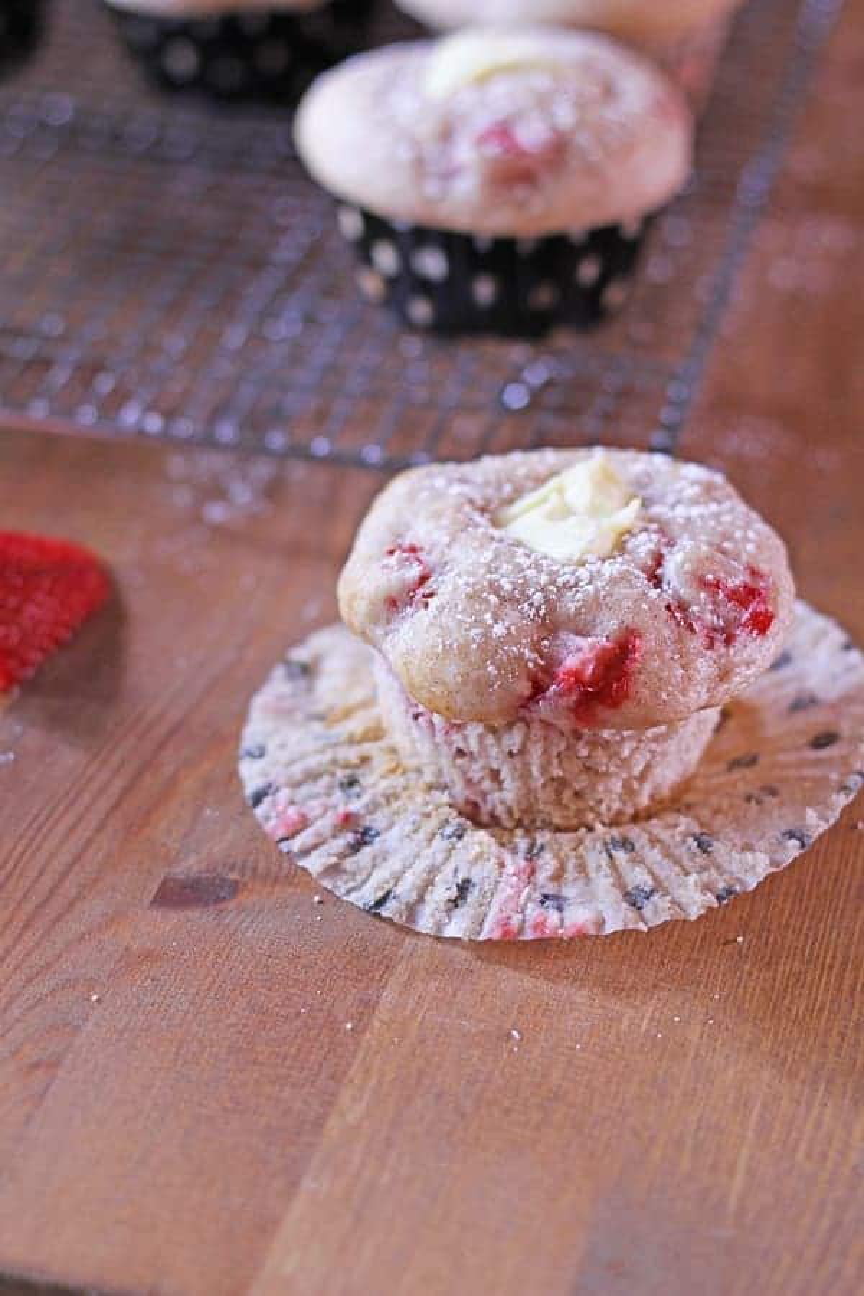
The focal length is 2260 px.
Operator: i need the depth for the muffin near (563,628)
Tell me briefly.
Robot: From the viewpoint of this photo, the muffin near (563,628) is 355 millimetres away.
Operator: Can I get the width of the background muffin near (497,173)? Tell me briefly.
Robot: Width-wise, the background muffin near (497,173) comes in at 80 millimetres.
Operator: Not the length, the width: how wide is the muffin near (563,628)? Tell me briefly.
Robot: A gripper closing on the muffin near (563,628) needs an opening of about 68 millimetres.
